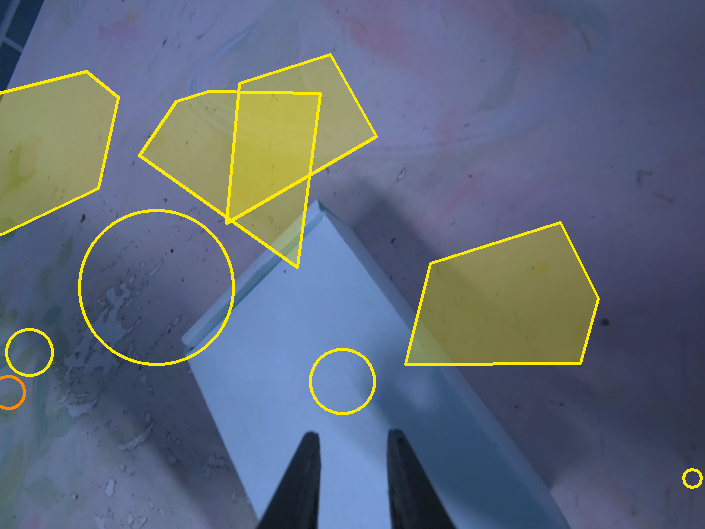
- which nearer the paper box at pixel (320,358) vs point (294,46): the paper box at pixel (320,358)
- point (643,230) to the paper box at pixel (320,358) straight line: 15.2 cm
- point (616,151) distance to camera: 14.2 cm
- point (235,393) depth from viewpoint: 14.2 cm
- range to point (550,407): 13.3 cm
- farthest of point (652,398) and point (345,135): point (345,135)
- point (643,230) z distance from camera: 13.4 cm
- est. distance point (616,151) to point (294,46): 20.4 cm
